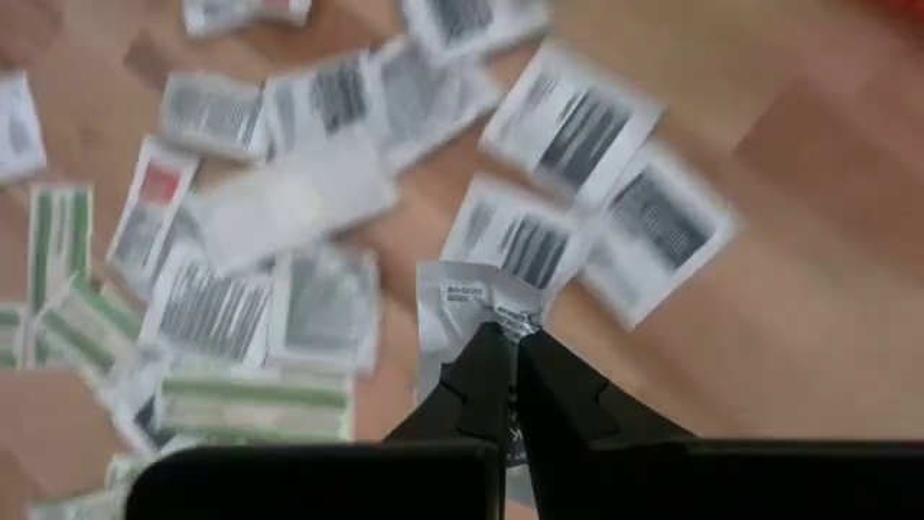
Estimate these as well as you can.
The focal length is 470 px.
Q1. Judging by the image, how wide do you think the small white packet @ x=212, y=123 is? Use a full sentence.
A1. The small white packet @ x=212, y=123 is approximately 3.6 cm in width.

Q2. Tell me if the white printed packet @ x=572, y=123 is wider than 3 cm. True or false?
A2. True

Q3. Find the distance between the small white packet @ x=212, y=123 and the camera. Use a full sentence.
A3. The range from the camera to the small white packet @ x=212, y=123 is 21.3 cm.

